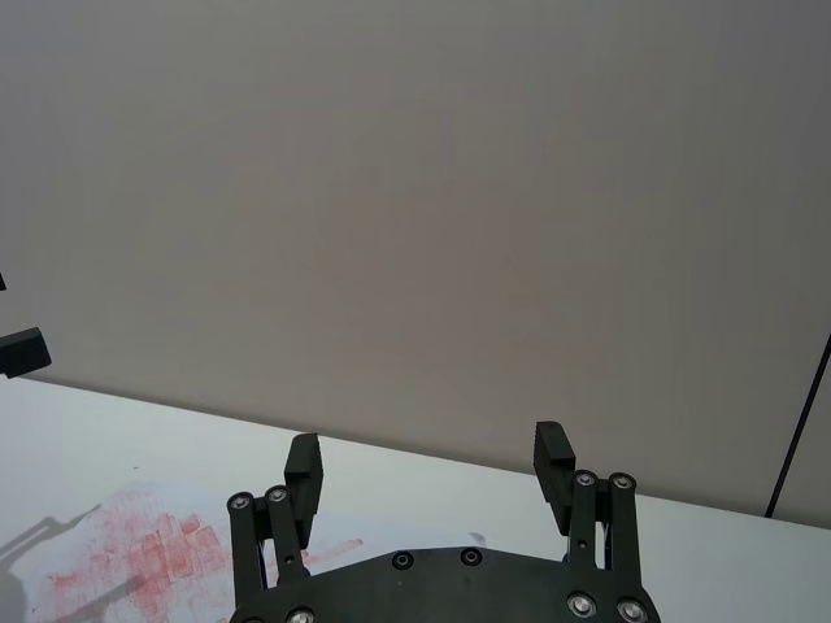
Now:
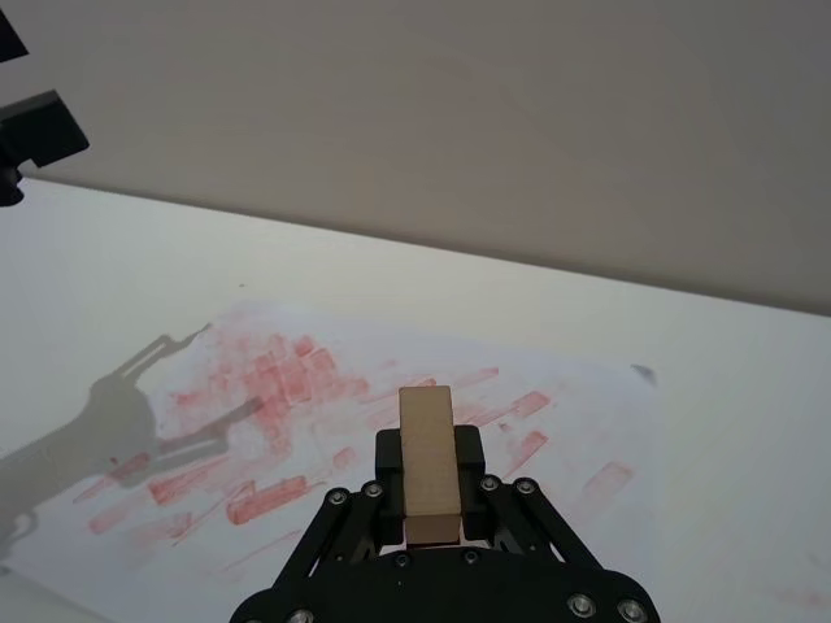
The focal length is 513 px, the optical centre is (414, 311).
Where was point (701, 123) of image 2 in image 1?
[504, 349]
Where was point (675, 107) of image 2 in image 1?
[486, 337]
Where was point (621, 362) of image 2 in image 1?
[461, 531]
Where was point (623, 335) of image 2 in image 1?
[464, 508]
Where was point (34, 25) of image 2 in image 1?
out of view
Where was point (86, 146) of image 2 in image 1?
[49, 362]
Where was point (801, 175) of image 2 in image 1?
[572, 386]
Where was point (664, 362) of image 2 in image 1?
[494, 530]
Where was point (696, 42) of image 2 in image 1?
[492, 299]
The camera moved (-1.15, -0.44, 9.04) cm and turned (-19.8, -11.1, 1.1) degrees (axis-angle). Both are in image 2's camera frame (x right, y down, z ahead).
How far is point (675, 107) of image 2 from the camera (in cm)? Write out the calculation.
Same point in image 1: (486, 337)
Lens distortion: small
Without the rotation = (486, 337) rotated by (19.8, 11.1, -1.1) degrees = (597, 149)
Shift in x = 597 - 675 = -78 px
Pixels from centre = 597 - 414 = 183 px
Depth = (focal length × move right - pixels from centre × move ahead) / shift = (513 × (-1.15) - 183 × 9.04) / (-78) = (-589.95 - 1654.32) / (-78) = -2244.27 / (-78) = 28.8 cm
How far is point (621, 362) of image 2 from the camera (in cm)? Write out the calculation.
Same point in image 1: (461, 531)
Lens distortion: small
Without the rotation = (461, 531) rotated by (19.8, 11.1, -1.1) degrees = (560, 343)
Shift in x = 560 - 621 = -61 px
Pixels from centre = 560 - 414 = 146 px
Depth = (focal length × move right - pixels from centre × move ahead) / shift = (513 × (-1.15) - 146 × 9.04) / (-61) = (-589.95 - 1319.84) / (-61) = -1909.79 / (-61) = 31.3 cm
